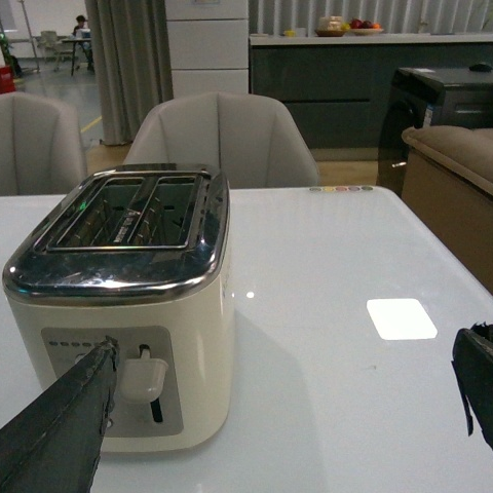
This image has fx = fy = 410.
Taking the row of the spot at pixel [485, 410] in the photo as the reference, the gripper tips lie above it.
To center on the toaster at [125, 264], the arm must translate left.
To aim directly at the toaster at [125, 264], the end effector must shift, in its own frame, down.
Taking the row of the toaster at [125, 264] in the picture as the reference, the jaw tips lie below it.
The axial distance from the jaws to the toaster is 15 cm.
